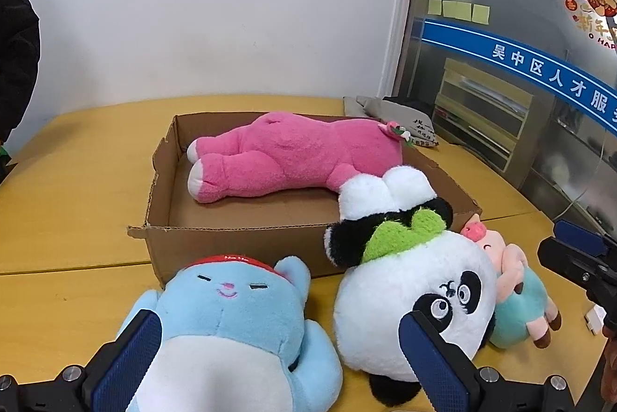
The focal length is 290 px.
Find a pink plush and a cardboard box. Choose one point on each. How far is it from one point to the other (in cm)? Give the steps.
Pink plush: pixel (280, 151), depth ~ 41.1 cm
Cardboard box: pixel (246, 231), depth ~ 25.4 cm
Offset in the image plane ~ 11.9 cm
Depth offset = 41.1 - 25.4 = 15.7 cm
Distance = sqrt(offset in the image plane**2 + depth offset**2) = sqrt(11.9**2 + 15.7**2) = 19.7 cm
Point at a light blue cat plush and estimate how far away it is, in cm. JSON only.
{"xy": [233, 385], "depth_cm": 15.7}
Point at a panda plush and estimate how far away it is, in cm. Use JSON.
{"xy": [402, 257], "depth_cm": 21.8}
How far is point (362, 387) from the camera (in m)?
0.236
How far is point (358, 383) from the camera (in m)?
0.238
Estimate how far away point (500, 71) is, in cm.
65.0
